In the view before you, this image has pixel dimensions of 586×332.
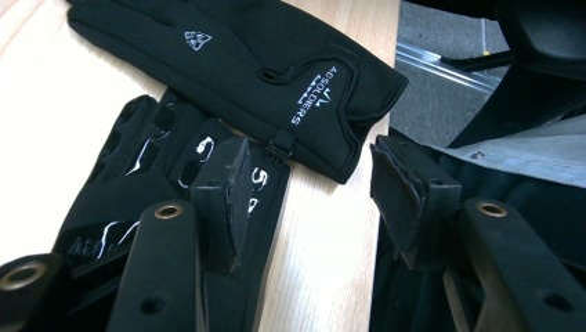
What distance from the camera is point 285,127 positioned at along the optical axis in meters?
0.167

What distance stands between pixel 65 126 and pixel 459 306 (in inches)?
7.63

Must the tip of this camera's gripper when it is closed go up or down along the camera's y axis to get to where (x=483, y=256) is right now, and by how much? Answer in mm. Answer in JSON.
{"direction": "down", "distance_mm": 23}

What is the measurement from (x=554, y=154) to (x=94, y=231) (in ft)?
1.010

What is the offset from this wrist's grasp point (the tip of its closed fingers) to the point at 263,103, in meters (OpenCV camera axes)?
(-0.022, -0.031, 0.061)

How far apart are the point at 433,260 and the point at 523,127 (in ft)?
1.104

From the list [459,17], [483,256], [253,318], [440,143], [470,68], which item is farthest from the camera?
[459,17]

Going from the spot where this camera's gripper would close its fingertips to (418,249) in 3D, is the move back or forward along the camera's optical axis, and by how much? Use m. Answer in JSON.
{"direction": "back", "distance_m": 0.026}

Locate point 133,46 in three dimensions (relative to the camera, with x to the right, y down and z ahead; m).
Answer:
(-0.091, -0.068, 0.170)

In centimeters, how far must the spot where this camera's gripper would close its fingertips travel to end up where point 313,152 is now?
6.0

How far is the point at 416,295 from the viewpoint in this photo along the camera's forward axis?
19.2 centimetres

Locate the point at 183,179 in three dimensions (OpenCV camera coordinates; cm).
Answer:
(-5.5, 0.6, 15.0)

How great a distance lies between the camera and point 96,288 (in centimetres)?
6.6

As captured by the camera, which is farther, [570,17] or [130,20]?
[570,17]

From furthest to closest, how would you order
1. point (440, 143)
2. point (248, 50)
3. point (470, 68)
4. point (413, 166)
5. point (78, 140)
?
point (470, 68) → point (440, 143) → point (248, 50) → point (78, 140) → point (413, 166)

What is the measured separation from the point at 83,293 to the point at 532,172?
0.915ft

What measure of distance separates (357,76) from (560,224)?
16.5cm

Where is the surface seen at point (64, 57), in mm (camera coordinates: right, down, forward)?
(-135, -64, 176)

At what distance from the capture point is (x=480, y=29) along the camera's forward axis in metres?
1.096

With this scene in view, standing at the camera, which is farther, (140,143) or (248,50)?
(248,50)

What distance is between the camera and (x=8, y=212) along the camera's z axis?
14.1 cm

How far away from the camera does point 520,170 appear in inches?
9.11

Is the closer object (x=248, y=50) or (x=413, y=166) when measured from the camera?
(x=413, y=166)

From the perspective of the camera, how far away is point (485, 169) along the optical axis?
249mm

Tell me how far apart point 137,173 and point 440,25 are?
120.7cm

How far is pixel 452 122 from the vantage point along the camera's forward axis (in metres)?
0.933

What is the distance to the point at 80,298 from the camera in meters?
0.063
